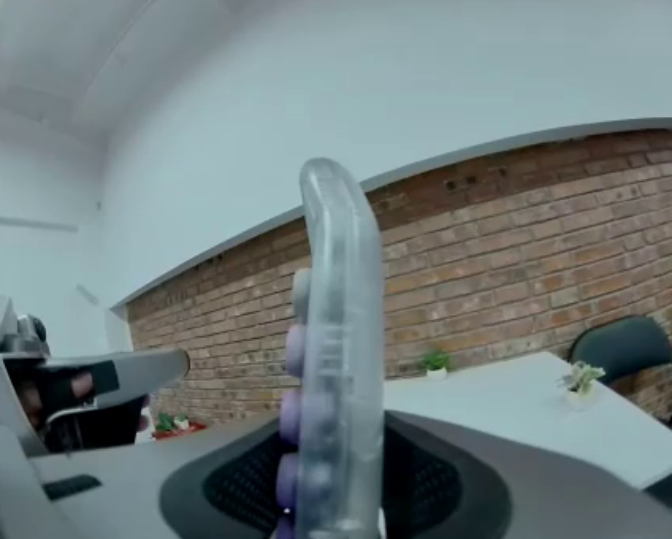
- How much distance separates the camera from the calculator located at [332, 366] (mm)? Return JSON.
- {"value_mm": 79}
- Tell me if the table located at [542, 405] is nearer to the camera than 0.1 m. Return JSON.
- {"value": false}
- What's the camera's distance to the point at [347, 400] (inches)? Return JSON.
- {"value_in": 2.9}
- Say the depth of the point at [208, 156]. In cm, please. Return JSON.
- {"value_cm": 98.0}
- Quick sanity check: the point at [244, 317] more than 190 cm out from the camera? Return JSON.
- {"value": false}
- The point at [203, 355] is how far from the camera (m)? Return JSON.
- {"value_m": 1.135}
